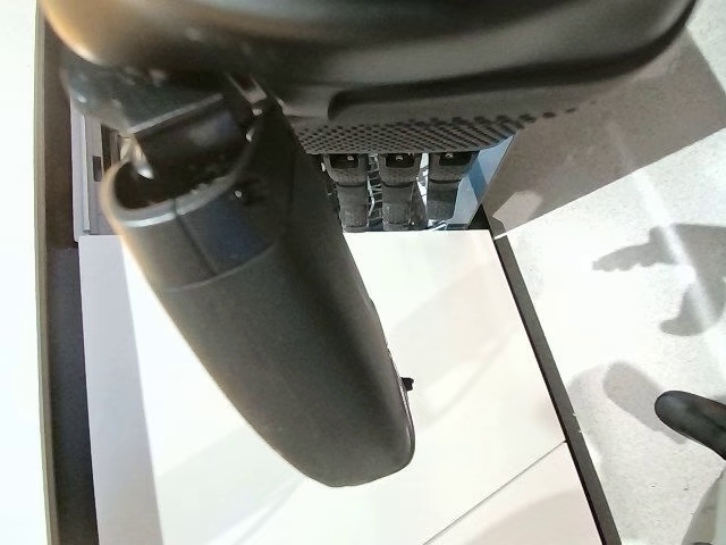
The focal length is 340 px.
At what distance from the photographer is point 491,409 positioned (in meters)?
0.593

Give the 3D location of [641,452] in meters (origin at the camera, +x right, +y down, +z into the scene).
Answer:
(0.505, 0.302, 0.611)

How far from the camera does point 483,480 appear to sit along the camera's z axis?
525 mm

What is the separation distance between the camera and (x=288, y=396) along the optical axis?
0.067 meters

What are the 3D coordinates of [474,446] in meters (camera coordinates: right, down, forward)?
(0.180, 0.256, 0.541)

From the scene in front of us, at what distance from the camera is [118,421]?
0.310 metres

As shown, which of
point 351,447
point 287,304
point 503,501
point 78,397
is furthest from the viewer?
point 503,501

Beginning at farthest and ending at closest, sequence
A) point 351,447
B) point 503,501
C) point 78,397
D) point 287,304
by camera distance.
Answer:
point 503,501
point 78,397
point 351,447
point 287,304

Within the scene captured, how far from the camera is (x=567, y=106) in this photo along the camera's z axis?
61 millimetres

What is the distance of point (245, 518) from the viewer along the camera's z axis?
0.345 m

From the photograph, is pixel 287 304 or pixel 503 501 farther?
pixel 503 501

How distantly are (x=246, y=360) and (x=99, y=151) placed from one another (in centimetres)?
46.2

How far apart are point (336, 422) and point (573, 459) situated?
788 mm

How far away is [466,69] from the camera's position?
0.050 meters

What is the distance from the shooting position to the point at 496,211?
2.551 ft

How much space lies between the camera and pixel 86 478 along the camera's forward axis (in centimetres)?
28.0

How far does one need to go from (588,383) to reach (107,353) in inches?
30.51

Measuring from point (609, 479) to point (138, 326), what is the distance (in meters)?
0.839

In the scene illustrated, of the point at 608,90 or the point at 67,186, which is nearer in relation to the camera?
the point at 608,90

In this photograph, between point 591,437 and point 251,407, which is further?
point 591,437

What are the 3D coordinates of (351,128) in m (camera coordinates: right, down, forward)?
(-0.002, -0.034, 0.074)

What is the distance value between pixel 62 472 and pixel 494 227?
80.6 cm

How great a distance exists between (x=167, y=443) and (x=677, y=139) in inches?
32.34
